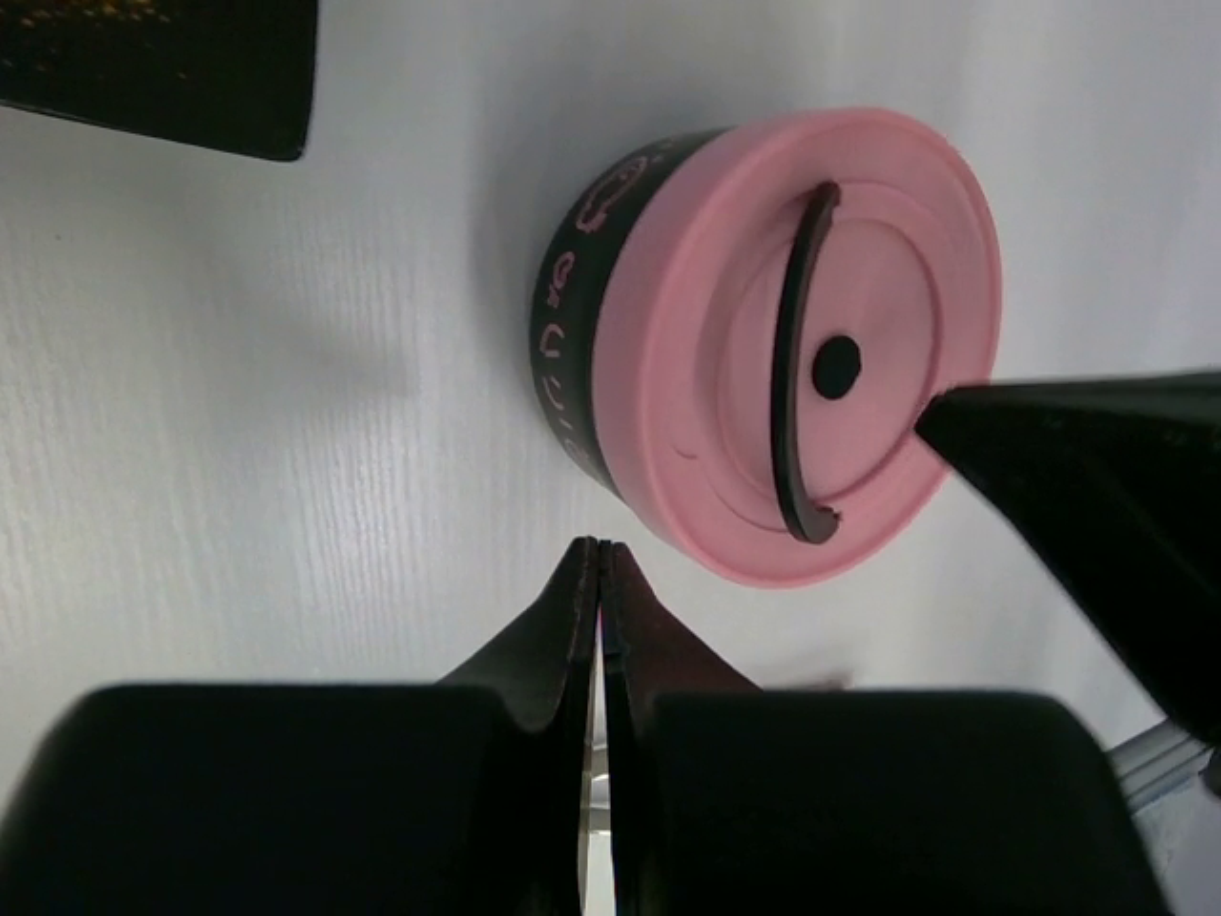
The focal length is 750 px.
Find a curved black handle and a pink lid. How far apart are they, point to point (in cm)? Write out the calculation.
Curved black handle: at (811, 523), depth ~ 19.2 cm
Pink lid: at (905, 285), depth ~ 19.3 cm
Gap in the image plane ~ 6.7 cm
Depth gap = 19.3 - 19.2 = 0.1 cm
Straight-line distance = sqrt(gap in the image plane**2 + depth gap**2) = sqrt(6.7**2 + 0.1**2) = 6.7 cm
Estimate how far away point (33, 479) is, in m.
0.17
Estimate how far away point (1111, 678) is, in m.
0.52
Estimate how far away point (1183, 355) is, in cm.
42.6
